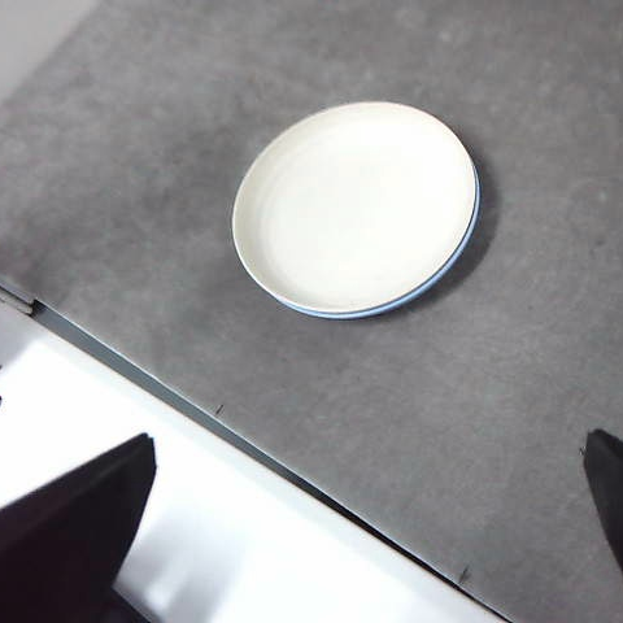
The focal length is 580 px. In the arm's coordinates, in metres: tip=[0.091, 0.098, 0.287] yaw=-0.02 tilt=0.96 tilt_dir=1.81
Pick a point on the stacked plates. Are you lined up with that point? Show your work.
Stacked plates: pixel (357, 209)
Going straight down, the gripper lands at: (522, 589)
Offset right in the image ≈ -0.099 m
Offset up in the image ≈ 0.293 m
Image right, in the arm's axes = (cos(yaw), sin(yaw)) = (cos(-0.02), sin(-0.02)) = (1.000, -0.020)
Image up, in the arm's axes = (-sin(yaw), cos(yaw)) = (0.020, 1.000)
Move = offset right × image right + offset up × image up = -0.099 × (1.000, -0.020) + 0.293 × (0.020, 1.000) = (-0.093, 0.295) m
Target = tip + move = (0.091, 0.098) + (-0.093, 0.295) = (-0.002, 0.393) m
Distance to move = √((-0.093)² + 0.295²) = 0.309 m
Lined up (within 0.02 m)? 0.309 ≥ 0.02, so no
